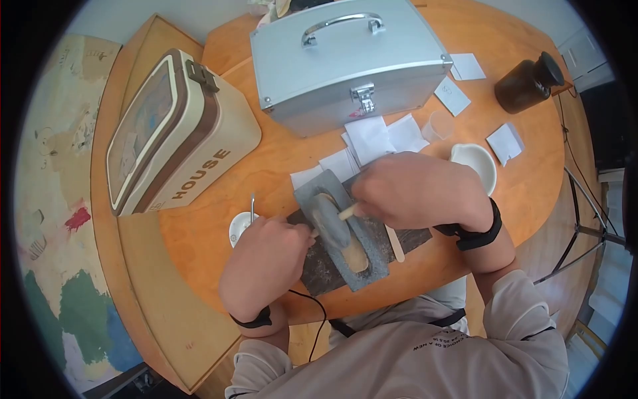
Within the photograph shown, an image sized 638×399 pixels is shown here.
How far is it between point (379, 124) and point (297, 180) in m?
0.173

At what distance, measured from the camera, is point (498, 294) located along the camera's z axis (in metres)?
0.173

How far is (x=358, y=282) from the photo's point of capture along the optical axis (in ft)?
0.874

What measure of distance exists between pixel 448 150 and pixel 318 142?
231mm

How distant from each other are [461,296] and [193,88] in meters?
0.680

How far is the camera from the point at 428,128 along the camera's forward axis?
1.012 ft

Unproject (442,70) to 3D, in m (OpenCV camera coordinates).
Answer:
(0.139, -0.159, 0.177)

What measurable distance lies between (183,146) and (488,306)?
1.516 ft

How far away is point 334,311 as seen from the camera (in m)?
0.378

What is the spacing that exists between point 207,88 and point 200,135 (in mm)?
66

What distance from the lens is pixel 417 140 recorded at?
1.013 ft

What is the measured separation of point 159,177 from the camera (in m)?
0.232

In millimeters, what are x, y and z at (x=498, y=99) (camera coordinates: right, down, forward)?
(367, -221, 273)

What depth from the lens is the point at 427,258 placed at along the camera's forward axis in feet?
1.082

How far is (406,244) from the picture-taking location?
0.299 metres

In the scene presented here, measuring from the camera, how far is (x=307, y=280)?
13.25 inches

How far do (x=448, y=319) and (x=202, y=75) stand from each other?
0.634 meters

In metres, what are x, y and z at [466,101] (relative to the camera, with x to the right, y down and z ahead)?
(0.270, -0.197, 0.289)
